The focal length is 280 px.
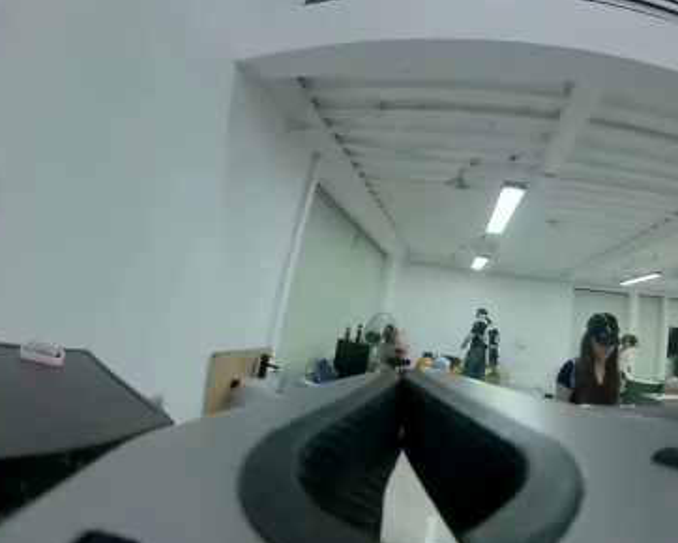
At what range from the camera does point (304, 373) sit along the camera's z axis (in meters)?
3.074

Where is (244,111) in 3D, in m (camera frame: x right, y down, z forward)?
(-0.590, -0.922, 1.513)

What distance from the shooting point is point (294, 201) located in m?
2.220

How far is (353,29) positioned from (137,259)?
1.437 meters

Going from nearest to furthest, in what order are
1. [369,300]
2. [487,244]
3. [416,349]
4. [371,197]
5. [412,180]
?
1. [412,180]
2. [371,197]
3. [487,244]
4. [369,300]
5. [416,349]

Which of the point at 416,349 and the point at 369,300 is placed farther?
the point at 416,349

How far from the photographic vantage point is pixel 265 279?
206.1 cm

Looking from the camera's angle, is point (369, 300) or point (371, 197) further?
point (369, 300)

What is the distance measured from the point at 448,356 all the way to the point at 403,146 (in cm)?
463.9

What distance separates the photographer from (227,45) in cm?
123.9

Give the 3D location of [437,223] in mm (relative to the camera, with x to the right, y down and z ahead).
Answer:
(1435, -695, 3929)

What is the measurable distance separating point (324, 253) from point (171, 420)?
267.5 centimetres

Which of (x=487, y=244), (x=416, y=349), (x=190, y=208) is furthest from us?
(x=416, y=349)

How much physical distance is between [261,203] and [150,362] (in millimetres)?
1138

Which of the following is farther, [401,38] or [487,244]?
[487,244]

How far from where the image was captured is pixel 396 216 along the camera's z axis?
4.050 metres

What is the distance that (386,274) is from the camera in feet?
18.541

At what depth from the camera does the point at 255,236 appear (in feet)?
6.159

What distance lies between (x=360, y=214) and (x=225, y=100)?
2438 millimetres

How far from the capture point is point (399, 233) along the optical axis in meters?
4.867

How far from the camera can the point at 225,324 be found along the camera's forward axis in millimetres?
1750

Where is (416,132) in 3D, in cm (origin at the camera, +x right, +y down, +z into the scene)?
(57.2, -107.3, 194.1)

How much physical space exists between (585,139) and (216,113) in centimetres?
235.4
